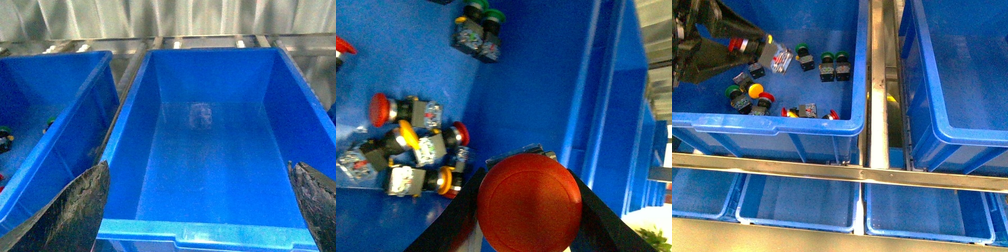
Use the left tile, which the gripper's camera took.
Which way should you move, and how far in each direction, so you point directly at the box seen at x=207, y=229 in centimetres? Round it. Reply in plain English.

In the plane at right angles to the fingers, the tool must move to align with the box seen at x=207, y=229 by 2 cm right and 14 cm down.

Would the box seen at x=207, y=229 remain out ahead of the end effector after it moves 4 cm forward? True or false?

true

